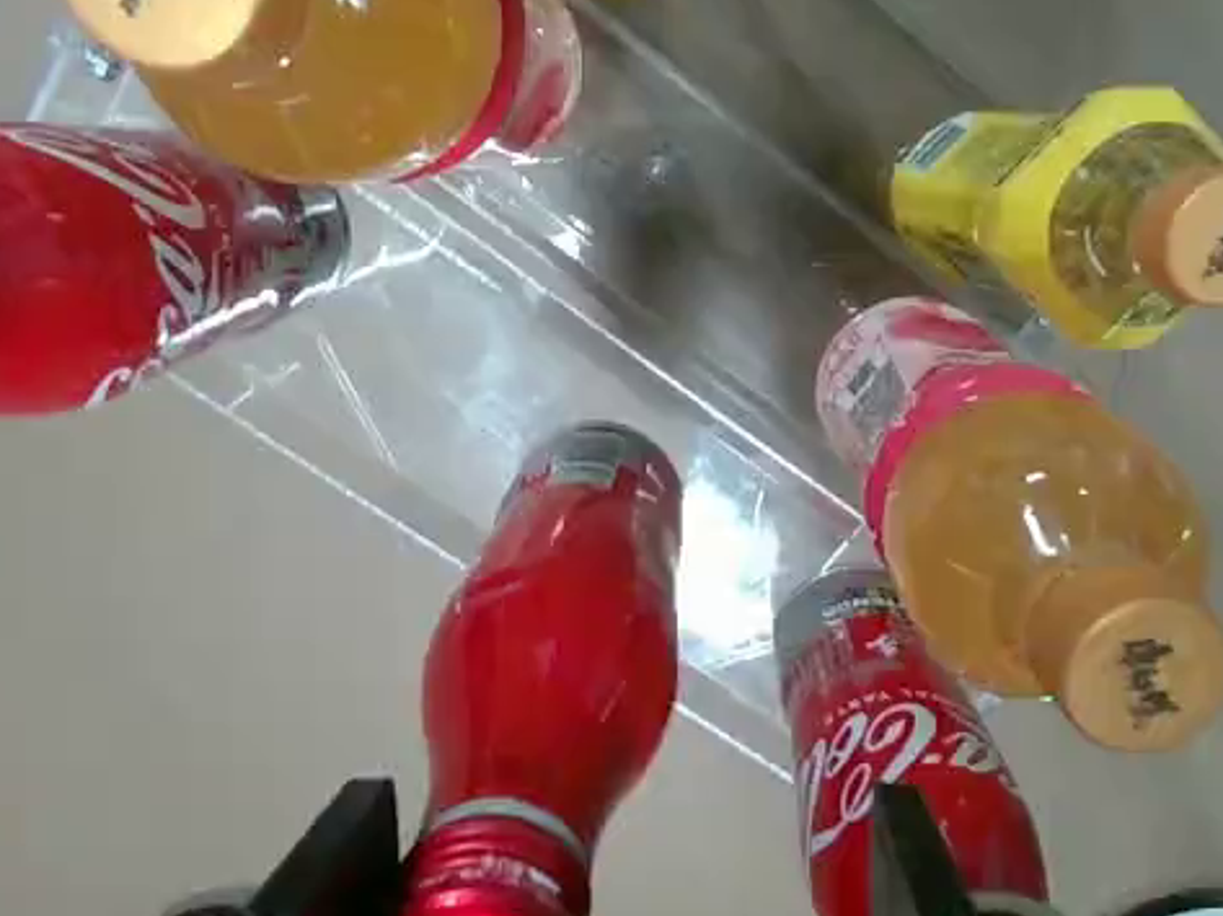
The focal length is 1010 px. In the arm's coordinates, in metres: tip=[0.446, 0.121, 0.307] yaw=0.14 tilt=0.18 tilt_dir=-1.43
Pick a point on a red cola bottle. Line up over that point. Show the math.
Red cola bottle: pixel (552, 648)
Spot straight below the gripper: (648, 727)
Error right in the image ≈ -0.016 m
Error up in the image ≈ 0.014 m
Image right, in the arm's axes = (cos(yaw), sin(yaw)) = (cos(0.14), sin(0.14)) = (0.990, 0.140)
Image up, in the arm's axes = (-sin(yaw), cos(yaw)) = (-0.140, 0.990)
Move = error right · image right + error up · image up = -0.016 · (0.990, 0.140) + 0.014 · (-0.140, 0.990) = (-0.018, 0.012) m
New position = tip + move = (0.446, 0.121) + (-0.018, 0.012) = (0.428, 0.133) m
Distance to move = √((-0.018)² + 0.012²) = 0.022 m
Lined up before moving (within 0.02 m)? 0.022 ≥ 0.02, so no
